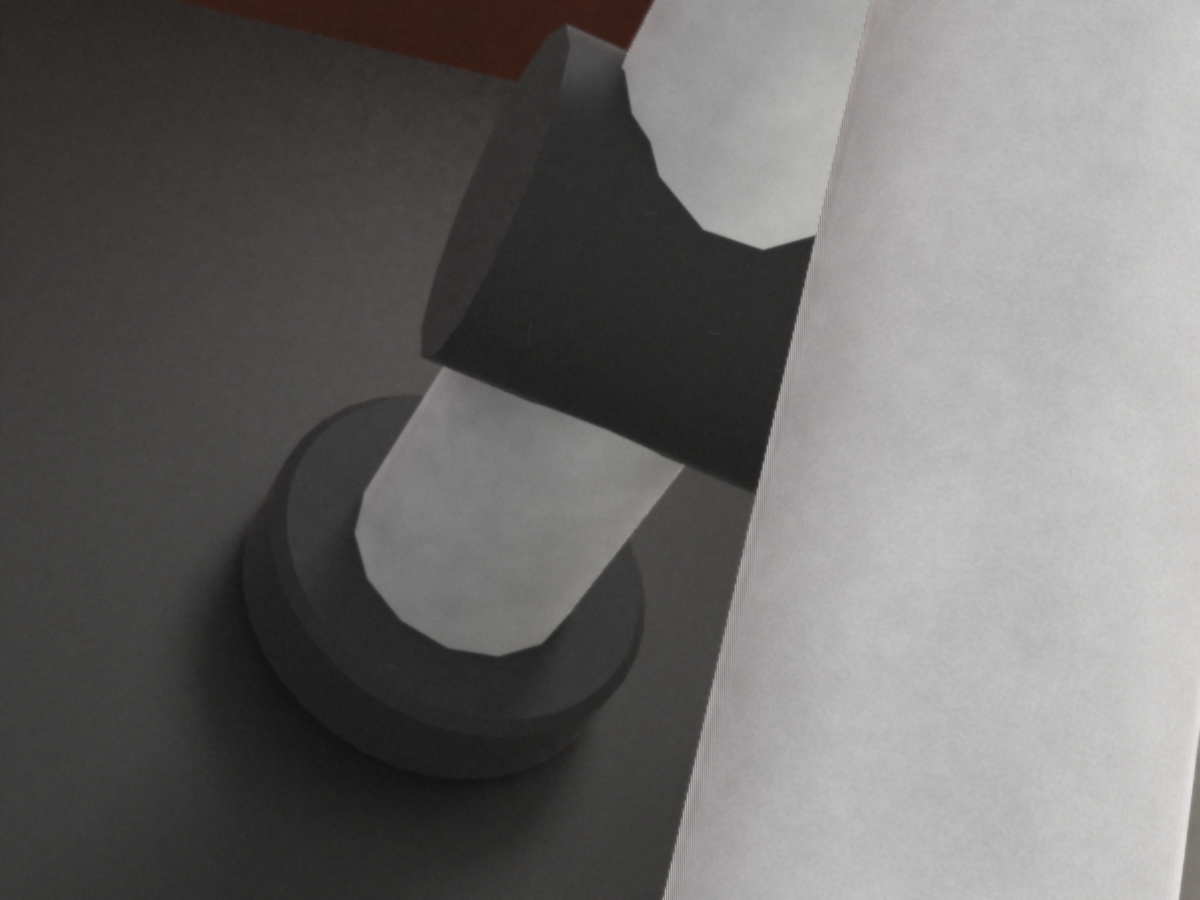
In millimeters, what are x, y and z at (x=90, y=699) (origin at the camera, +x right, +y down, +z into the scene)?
(-152, 74, 758)

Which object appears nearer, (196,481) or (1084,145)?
(1084,145)

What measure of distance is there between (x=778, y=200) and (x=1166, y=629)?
11.31 inches

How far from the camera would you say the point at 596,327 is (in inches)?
25.74

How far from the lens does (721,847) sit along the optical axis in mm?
363

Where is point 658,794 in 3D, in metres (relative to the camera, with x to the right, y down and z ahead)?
(0.019, 0.112, 0.826)

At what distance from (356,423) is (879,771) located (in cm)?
48.0

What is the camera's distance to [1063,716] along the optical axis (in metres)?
0.36

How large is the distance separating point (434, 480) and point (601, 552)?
5.4 centimetres

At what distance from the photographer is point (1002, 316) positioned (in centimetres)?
39.1

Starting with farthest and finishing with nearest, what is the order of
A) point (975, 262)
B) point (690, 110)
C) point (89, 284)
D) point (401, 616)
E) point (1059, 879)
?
1. point (89, 284)
2. point (401, 616)
3. point (690, 110)
4. point (975, 262)
5. point (1059, 879)

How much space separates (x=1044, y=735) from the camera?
35.7 centimetres

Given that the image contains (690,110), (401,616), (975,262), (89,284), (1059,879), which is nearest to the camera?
(1059,879)

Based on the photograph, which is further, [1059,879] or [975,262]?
[975,262]

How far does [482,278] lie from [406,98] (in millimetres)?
331

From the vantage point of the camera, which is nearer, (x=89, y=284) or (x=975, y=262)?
(x=975, y=262)

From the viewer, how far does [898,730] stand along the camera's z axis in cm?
35.6

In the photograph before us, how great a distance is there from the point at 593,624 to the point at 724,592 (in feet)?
0.30

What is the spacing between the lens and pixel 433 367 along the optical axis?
2.925 ft

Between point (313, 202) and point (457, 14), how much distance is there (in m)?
0.38

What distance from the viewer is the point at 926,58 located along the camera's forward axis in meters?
0.43

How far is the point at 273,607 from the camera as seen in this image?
2.555 ft

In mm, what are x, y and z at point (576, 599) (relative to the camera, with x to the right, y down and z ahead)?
(-7, 46, 779)
